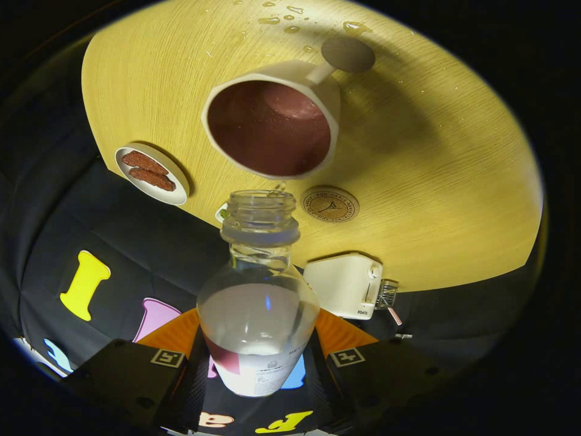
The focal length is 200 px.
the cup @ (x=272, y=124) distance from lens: 16.3 cm.
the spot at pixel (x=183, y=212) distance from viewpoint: 61.8 cm.
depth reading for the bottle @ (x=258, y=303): 7.8 cm.
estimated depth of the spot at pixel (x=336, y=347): 7.9 cm.
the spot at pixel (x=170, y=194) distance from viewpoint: 40.7 cm.
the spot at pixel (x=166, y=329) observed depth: 8.2 cm.
